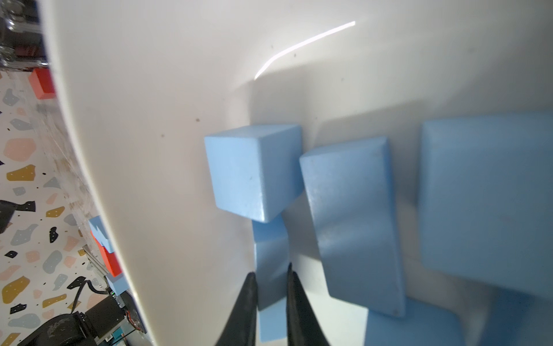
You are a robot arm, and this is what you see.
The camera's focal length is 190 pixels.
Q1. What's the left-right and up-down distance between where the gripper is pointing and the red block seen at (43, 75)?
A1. left by 308 millimeters; up by 80 millimeters

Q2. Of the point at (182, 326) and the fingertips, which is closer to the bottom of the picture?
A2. the point at (182, 326)

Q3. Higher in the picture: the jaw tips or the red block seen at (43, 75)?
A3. the red block seen at (43, 75)

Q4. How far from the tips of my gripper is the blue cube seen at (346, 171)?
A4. 65 millimeters

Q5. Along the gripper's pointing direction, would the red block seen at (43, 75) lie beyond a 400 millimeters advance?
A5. nope

